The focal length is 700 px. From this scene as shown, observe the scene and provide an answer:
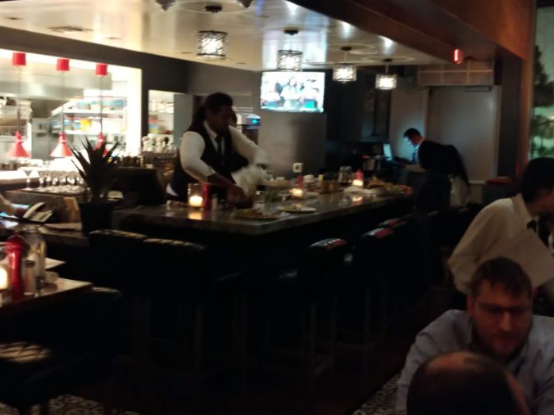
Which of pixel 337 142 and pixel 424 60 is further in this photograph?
pixel 337 142

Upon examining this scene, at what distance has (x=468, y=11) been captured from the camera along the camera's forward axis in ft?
22.7

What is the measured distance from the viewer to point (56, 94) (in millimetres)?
10367

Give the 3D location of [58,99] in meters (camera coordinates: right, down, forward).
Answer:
(-3.37, -1.67, 10.53)

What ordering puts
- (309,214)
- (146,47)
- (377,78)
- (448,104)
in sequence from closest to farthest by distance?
1. (309,214)
2. (146,47)
3. (377,78)
4. (448,104)

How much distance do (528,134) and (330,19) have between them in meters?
5.75

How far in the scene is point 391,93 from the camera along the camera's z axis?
1202 centimetres

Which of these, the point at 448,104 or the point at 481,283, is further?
the point at 448,104

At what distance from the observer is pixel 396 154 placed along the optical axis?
39.5 ft

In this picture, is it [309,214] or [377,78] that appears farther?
[377,78]

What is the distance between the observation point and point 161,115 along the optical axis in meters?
13.3

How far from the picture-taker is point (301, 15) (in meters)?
5.62

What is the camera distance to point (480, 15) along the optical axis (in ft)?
24.3

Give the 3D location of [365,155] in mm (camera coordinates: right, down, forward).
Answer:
(1431, -842, 11430)

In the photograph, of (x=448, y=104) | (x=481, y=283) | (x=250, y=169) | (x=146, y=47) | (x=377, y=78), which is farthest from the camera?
(x=448, y=104)

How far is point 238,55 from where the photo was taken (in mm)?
8806

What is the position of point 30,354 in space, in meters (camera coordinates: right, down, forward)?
(-1.03, 0.62, 2.89)

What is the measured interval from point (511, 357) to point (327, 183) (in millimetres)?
4718

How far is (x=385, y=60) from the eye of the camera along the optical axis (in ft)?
29.8

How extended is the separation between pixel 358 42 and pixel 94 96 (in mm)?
5899

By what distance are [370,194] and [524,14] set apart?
4560mm

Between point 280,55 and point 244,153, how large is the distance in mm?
1102

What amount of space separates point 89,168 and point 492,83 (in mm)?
7421
